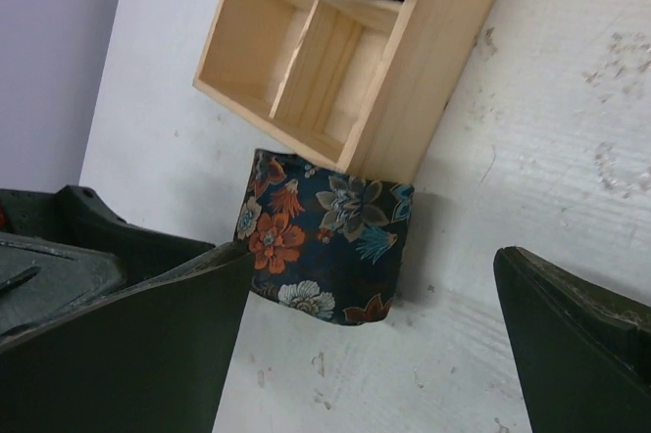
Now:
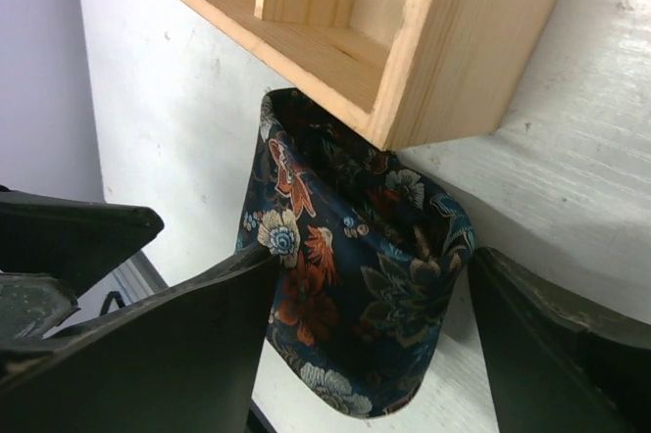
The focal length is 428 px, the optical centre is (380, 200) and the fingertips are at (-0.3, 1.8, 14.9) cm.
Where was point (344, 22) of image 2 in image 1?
[320, 128]
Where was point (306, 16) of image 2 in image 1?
[298, 122]
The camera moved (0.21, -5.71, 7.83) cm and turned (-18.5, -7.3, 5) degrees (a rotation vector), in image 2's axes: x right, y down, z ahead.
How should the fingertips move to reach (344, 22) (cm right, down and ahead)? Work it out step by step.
In image 1: (320, 128)
Lens distortion: small
Corrected for the turn = (320, 128) rotated by (18.5, 7.3, -5) degrees = (359, -22)
Parallax in y = -22 - 22 = -44 px
Pixels from centre = -22 - 200 = -222 px
Depth = (focal length * move down - pixels from centre * move ahead) / parallax = (428 * (-5.71) - (-222) * 7.83) / (-44) = (-2443.88 - (-1738.26)) / (-44) = -705.62 / (-44) = 16.0 cm
Right of the camera = (x - centre x) * depth / focal length = (344 - 380) * 16.0 / 428 = -1.3 cm
Down from the camera = (y - centre y) * depth / focal length = (22 - 200) * 16.0 / 428 = -6.7 cm
Offset = (right, down, depth) - fingertips = (-1.3, -6.7, 16.0) - (-0.3, 1.8, 14.9) = (-1.0, -8.5, 1.1) cm
Would the fingertips close on that exact spot? no
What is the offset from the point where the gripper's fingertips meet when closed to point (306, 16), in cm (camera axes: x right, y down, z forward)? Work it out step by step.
In image 1: (298, 122)
Lens distortion: small
Corrected for the turn = (298, 122) rotated by (18.5, 7.3, -5) degrees = (334, -26)
Parallax in y = -26 - 16 = -42 px
Pixels from centre = -26 - 200 = -226 px
Depth = (focal length * move down - pixels from centre * move ahead) / parallax = (428 * (-5.71) - (-226) * 7.83) / (-42) = (-2443.88 - (-1769.58)) / (-42) = -674.3 / (-42) = 16.1 cm
Right of the camera = (x - centre x) * depth / focal length = (306 - 380) * 16.1 / 428 = -2.8 cm
Down from the camera = (y - centre y) * depth / focal length = (16 - 200) * 16.1 / 428 = -6.9 cm
Offset = (right, down, depth) - fingertips = (-2.8, -6.9, 16.1) - (-0.3, 1.8, 14.9) = (-2.5, -8.7, 1.2) cm
Would the fingertips close on that exact spot? no
